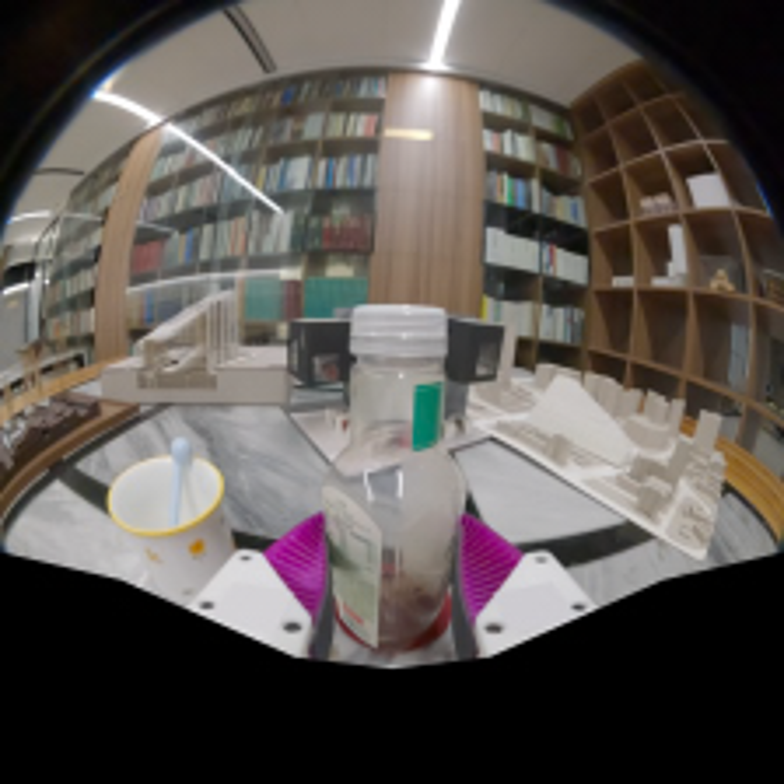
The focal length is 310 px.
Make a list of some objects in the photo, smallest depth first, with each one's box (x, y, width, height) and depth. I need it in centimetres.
- white cup: [108, 455, 126, 151], 13.6 cm
- light blue spoon: [168, 438, 24, 90], 19.1 cm
- black box: [444, 318, 60, 67], 43.6 cm
- black box: [287, 318, 67, 70], 45.2 cm
- white architectural model: [102, 290, 188, 112], 58.6 cm
- wooden bookshelf: [122, 70, 266, 276], 165.4 cm
- wooden bookshelf: [480, 84, 136, 284], 166.4 cm

